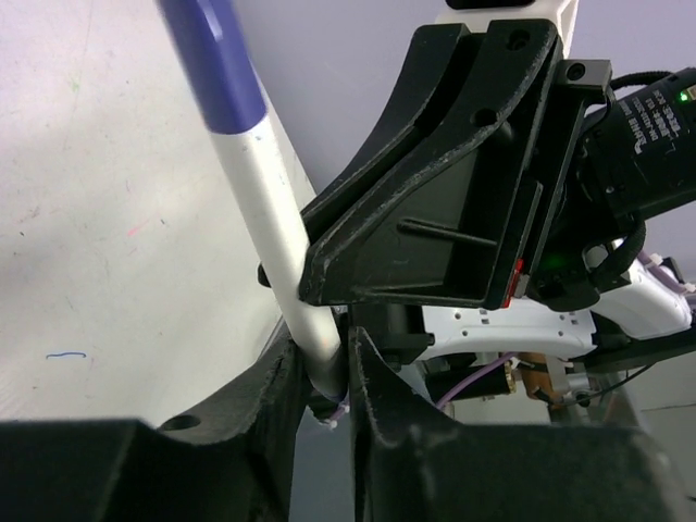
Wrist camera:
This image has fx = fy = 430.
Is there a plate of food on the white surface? No, there isn't
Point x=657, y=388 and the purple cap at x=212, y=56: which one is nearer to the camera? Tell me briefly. Pretty sure it's the purple cap at x=212, y=56.
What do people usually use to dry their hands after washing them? A towel
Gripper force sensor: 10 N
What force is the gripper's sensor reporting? 10 N
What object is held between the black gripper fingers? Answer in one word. Marker
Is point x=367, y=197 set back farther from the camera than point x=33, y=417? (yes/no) no
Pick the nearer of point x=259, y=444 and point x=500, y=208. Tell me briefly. Point x=259, y=444, by the look of it.
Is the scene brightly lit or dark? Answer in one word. Bright
